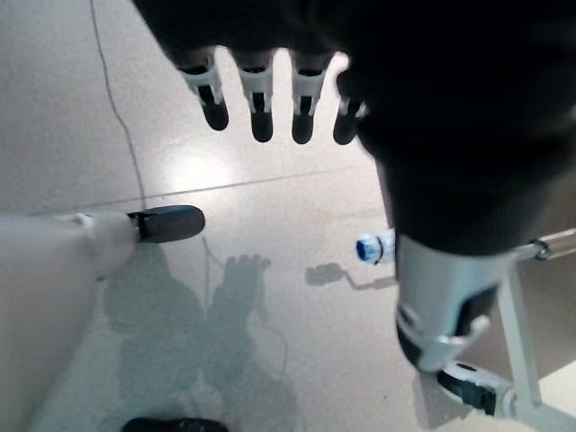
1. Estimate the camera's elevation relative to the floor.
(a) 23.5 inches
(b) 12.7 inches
(a)
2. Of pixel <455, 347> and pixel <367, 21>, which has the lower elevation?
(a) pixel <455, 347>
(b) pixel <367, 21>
(a)
